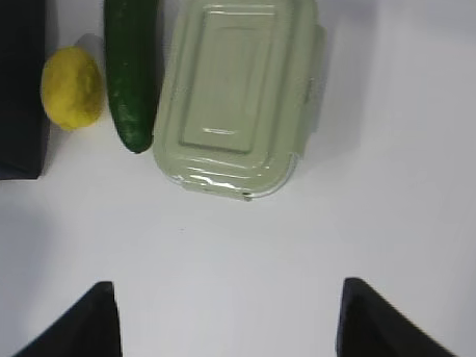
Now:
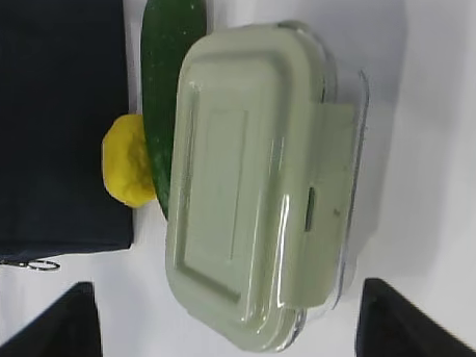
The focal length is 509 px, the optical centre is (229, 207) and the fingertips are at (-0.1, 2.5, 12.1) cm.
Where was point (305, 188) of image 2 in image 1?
[306, 78]
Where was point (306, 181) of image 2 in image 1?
[308, 74]
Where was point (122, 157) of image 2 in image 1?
[71, 78]
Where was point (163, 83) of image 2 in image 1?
[134, 18]
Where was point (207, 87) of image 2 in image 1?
[219, 10]
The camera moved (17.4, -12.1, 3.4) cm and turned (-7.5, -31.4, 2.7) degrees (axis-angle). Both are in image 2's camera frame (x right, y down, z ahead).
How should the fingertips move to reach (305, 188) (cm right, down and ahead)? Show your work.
Same point in image 1: (306, 78)
Lens distortion: small
Corrected for the turn = (306, 78) rotated by (7.5, 31.4, -2.7) degrees = (660, -61)
Parallax in x = 660 − 305 = 355 px
Pixels from centre = 660 − 229 = 431 px
Depth = (focal length × move right − pixels from centre × move ahead) / parallax = (509 × 17.4 − 431 × 3.4) / 355 = (8856.6 − 1465.4) / 355 = 7391.2 / 355 = 20.8 cm
Right of the camera = (x − centre x) × depth / focal length = (305 − 229) × 20.8 / 509 = 3.1 cm
Down from the camera = (y − centre y) × depth / focal length = (188 − 207) × 20.8 / 509 = -0.8 cm
Offset = (right, down, depth) − fingertips = (3.1, -0.8, 20.8) − (-0.1, 2.5, 12.1) = (3.2, -3.3, 8.7) cm
Would the fingertips close on that exact spot? no
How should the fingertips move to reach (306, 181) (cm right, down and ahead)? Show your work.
Same point in image 1: (308, 74)
Lens distortion: small
Corrected for the turn = (308, 74) rotated by (7.5, 31.4, -2.7) degrees = (664, -68)
Parallax in x = 664 − 306 = 358 px
Pixels from centre = 664 − 229 = 435 px
Depth = (focal length × move right − pixels from centre × move ahead) / parallax = (509 × 17.4 − 435 × 3.4) / 358 = (8856.6 − 1479) / 358 = 7377.6 / 358 = 20.6 cm
Right of the camera = (x − centre x) × depth / focal length = (306 − 229) × 20.6 / 509 = 3.1 cm
Down from the camera = (y − centre y) × depth / focal length = (181 − 207) × 20.6 / 509 = -1.1 cm
Offset = (right, down, depth) − fingertips = (3.1, -1.1, 20.6) − (-0.1, 2.5, 12.1) = (3.2, -3.6, 8.5) cm
Would the fingertips close on that exact spot? no
